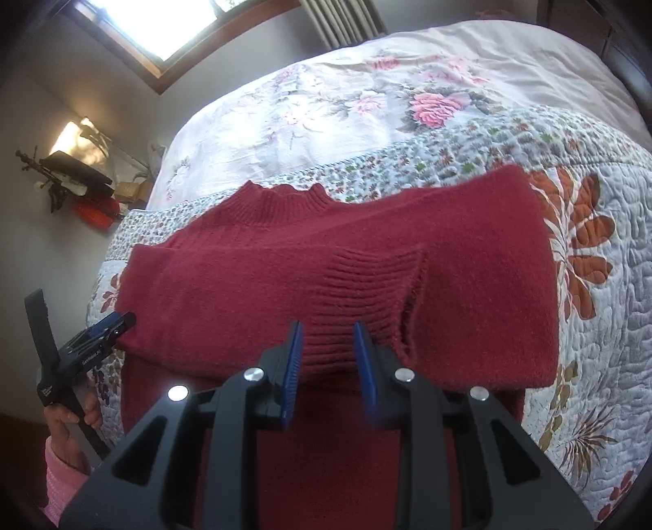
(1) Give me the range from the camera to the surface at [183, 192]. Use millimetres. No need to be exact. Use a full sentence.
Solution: The camera sees the surface at [183, 192] at a depth of 789 mm.
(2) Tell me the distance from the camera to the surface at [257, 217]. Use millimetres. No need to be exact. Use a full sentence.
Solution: From where the picture was taken, the surface at [257, 217] is about 308 mm away.
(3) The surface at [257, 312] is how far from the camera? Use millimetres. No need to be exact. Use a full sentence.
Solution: From the lens, the surface at [257, 312] is about 168 mm away.
